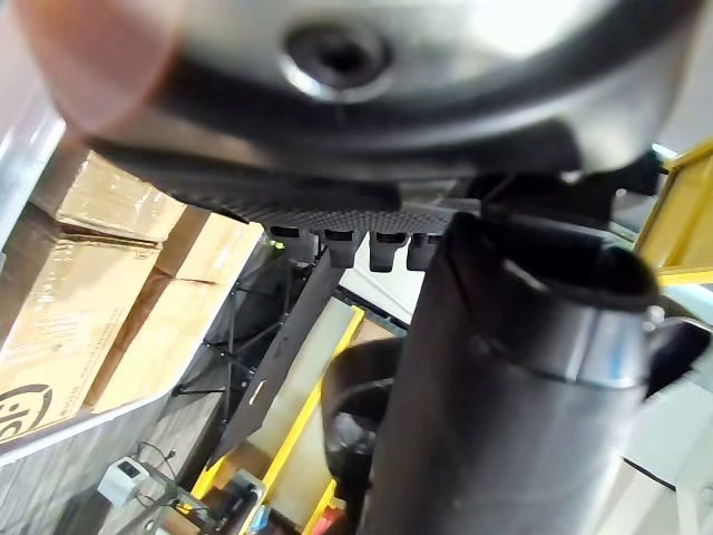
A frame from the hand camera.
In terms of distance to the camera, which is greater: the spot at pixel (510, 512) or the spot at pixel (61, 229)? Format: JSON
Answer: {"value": "spot at pixel (61, 229)"}
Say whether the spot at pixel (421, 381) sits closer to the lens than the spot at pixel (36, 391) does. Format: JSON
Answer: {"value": true}
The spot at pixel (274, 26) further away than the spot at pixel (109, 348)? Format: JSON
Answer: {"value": false}
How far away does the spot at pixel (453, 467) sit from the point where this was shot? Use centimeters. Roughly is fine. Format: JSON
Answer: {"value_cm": 6}
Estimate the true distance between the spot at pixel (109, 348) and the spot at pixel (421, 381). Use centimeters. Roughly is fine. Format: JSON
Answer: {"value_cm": 50}
